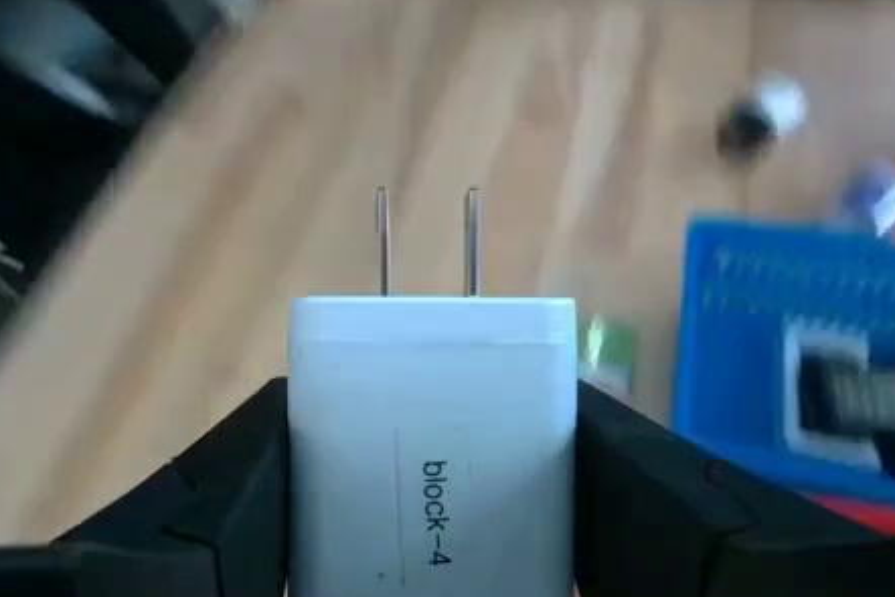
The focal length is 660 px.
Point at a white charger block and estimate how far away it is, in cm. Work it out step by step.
Position in the image: (432, 456)
Endpoints: (292, 466), (572, 466)
Size in pixels = 572 - 292 = 280 px
True size ≈ 3.6 cm
Depth = focal length * true size / size in pixels = 660 * 3.6 / 280 = 8.5 cm
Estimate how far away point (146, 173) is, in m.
0.435
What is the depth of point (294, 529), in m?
0.088
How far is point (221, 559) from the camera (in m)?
0.063
